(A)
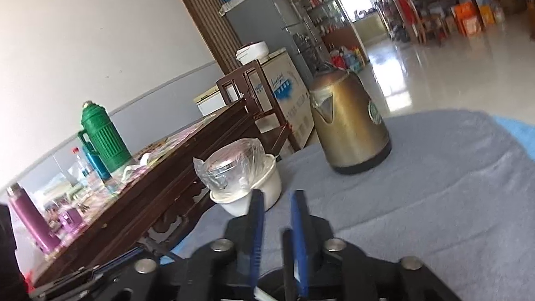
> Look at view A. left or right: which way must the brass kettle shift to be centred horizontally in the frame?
Left
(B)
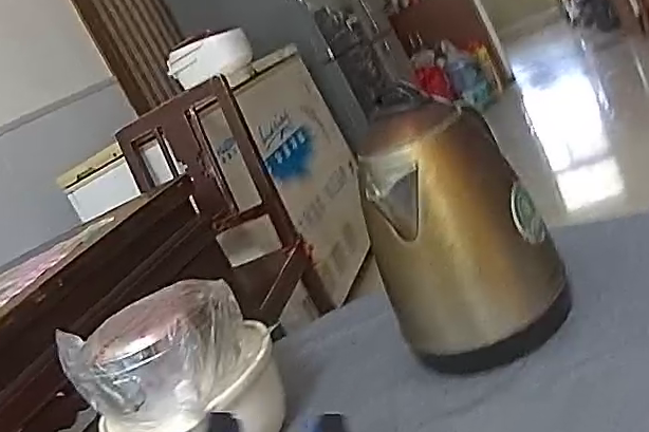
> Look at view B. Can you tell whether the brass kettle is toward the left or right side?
Right
